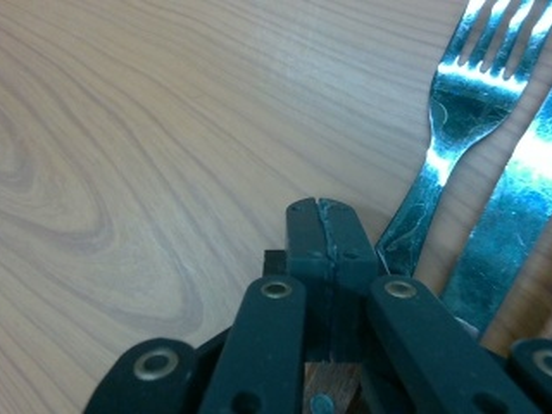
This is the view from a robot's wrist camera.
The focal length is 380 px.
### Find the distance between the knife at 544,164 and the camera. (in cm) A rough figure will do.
10 cm.

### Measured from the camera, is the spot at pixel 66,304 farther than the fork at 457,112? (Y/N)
Y.

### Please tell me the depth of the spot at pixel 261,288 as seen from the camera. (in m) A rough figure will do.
0.07 m.

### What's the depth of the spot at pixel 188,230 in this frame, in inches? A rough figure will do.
5 in.

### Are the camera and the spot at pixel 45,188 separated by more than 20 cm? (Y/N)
N.

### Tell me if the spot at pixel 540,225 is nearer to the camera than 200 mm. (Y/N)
Y.

